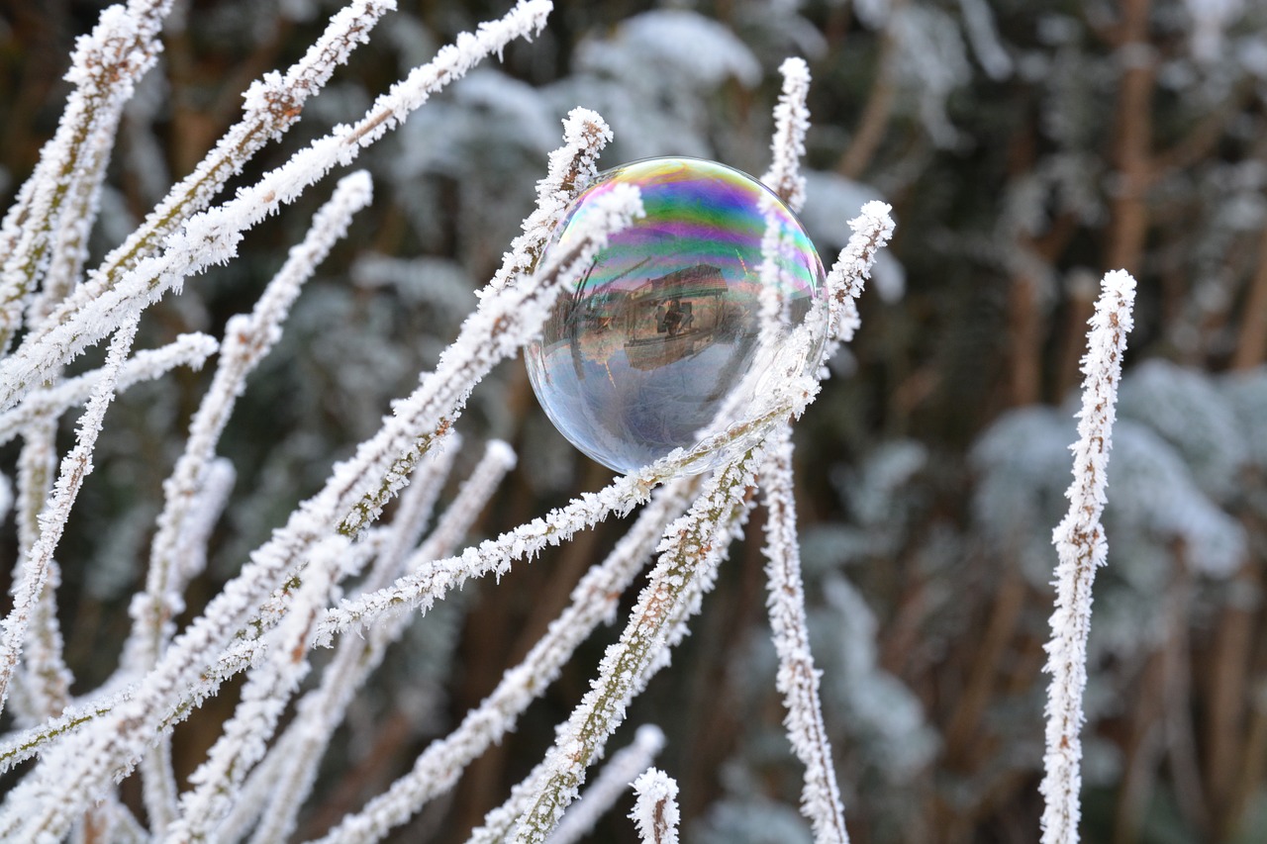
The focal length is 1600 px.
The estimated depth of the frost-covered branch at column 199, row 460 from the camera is 32.9 centimeters.
